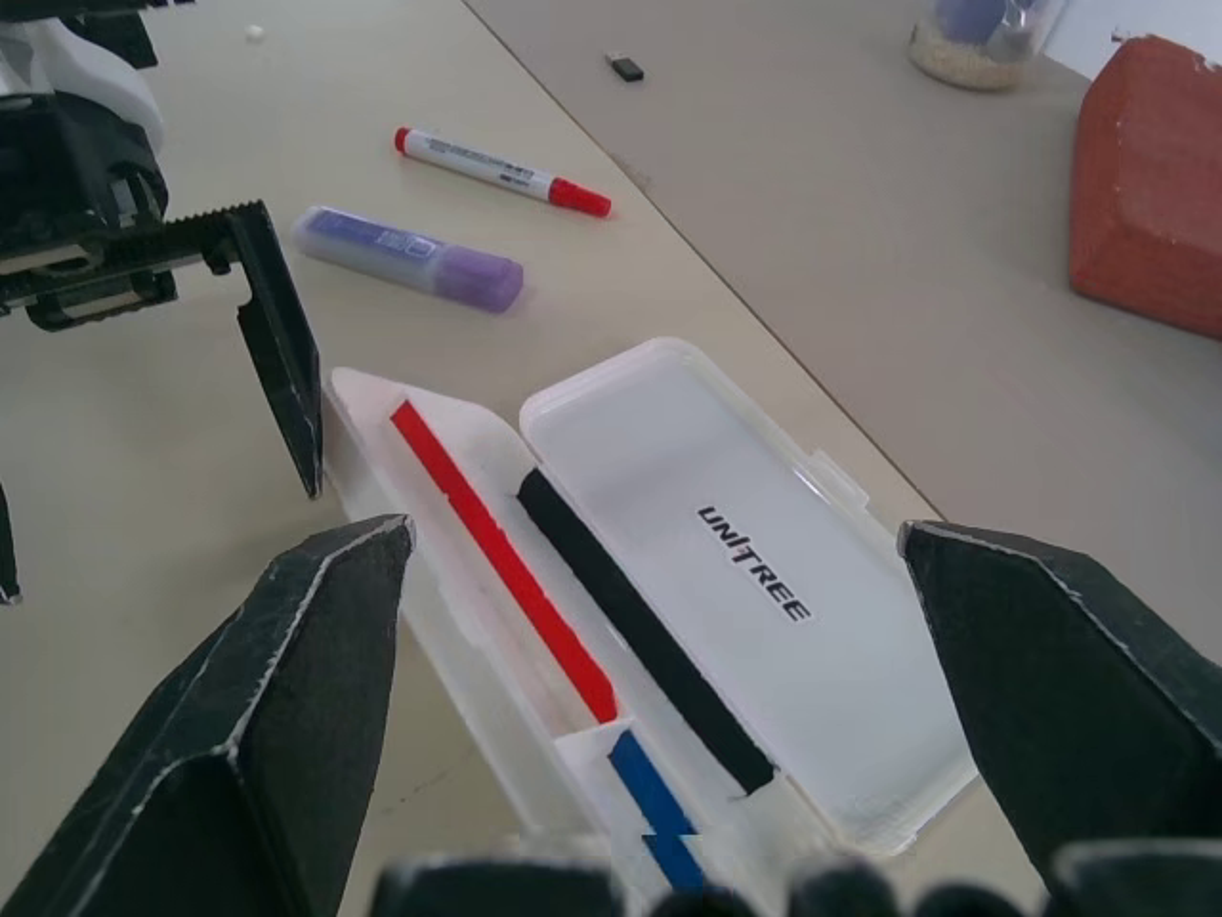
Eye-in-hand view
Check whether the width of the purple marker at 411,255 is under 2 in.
Yes.

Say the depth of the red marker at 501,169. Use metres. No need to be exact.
About 0.39 m.

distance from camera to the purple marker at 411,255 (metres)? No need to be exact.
About 0.34 m.

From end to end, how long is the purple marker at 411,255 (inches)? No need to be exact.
About 4 in.

